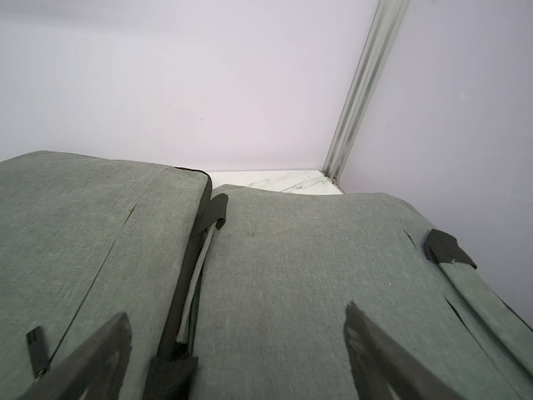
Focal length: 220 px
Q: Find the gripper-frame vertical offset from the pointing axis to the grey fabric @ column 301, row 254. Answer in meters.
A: It's 0.065 m down in the gripper's frame.
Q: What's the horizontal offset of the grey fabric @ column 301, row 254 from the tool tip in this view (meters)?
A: 0.068 m right, more or less.
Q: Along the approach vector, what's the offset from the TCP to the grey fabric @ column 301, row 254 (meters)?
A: I'd say 0.121 m.
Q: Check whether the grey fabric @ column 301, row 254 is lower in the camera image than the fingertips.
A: No.
